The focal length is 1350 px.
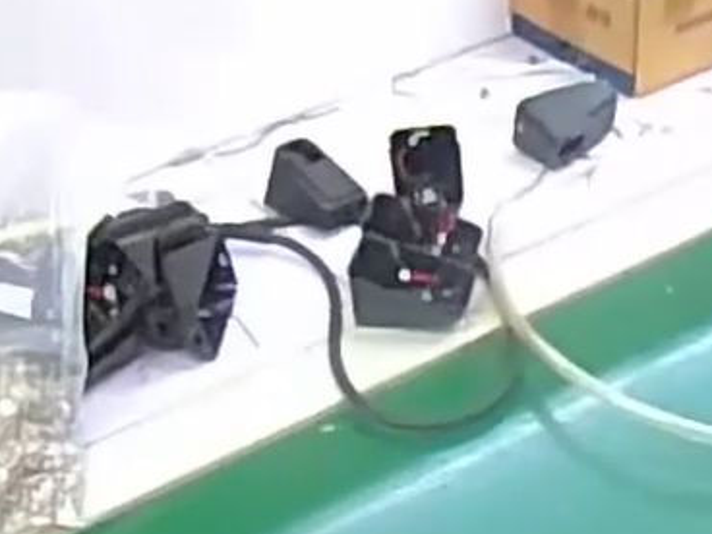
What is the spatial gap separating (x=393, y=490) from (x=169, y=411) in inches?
4.98

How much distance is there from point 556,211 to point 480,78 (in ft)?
0.636

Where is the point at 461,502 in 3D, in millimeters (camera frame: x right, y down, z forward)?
(56, 125, 721)

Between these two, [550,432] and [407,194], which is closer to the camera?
[550,432]

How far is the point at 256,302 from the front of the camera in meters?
0.789

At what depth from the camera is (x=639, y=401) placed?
735 millimetres

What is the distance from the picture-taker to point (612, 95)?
35.49 inches

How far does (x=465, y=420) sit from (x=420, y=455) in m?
0.031

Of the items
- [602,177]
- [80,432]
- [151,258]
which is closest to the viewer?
[80,432]

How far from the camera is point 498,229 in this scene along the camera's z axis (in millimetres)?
808

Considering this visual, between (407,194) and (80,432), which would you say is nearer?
(80,432)

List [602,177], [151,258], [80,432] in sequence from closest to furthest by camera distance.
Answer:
[80,432]
[151,258]
[602,177]

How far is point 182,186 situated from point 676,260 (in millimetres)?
318

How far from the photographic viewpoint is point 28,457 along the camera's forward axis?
672 millimetres

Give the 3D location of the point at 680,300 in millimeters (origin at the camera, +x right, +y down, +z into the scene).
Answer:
(184, 19, 779)

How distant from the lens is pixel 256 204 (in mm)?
876

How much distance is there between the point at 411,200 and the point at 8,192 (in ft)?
0.781

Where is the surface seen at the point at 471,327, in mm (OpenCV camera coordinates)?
(63, 34, 751)

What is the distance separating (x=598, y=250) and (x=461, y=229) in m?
0.080

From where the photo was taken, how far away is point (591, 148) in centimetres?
89.6

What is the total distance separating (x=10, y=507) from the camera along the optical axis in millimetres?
660

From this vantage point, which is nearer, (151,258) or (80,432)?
(80,432)

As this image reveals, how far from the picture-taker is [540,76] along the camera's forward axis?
983 mm
